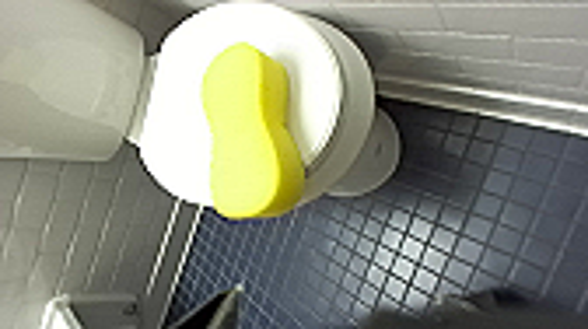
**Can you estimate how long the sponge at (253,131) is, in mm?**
roughly 224 millimeters

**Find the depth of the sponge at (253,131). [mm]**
roughly 377 millimeters

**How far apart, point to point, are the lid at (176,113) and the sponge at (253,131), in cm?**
roughly 29.4 centimeters

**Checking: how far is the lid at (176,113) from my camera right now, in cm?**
roughly 60.4 centimeters

